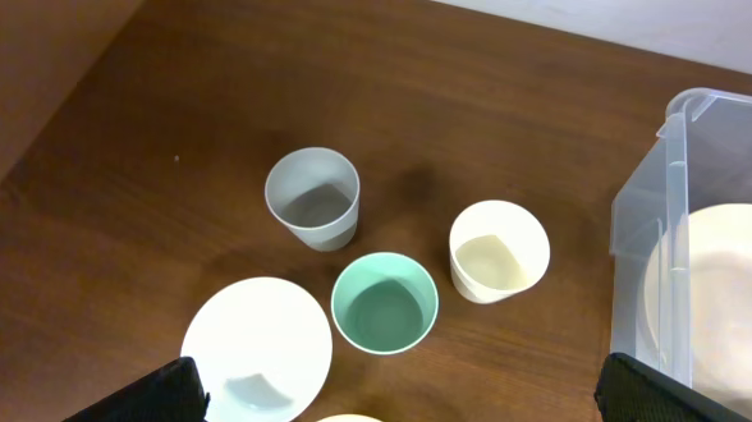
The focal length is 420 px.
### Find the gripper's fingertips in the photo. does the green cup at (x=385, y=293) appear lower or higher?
higher

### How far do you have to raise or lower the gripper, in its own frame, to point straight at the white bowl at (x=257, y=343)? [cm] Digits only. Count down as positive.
18.4

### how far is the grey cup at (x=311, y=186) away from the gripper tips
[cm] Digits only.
32.2

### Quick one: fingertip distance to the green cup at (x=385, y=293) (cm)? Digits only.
28.9

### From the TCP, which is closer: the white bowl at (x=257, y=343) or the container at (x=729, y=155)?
white bowl

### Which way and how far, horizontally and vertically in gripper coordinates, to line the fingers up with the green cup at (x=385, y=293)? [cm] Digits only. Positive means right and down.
(-1.8, 14.7)

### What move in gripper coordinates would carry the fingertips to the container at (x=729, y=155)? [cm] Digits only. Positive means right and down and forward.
(28.2, 2.6, 28.0)

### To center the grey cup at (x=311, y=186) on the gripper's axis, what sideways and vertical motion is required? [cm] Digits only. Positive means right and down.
(-9.0, 6.3)

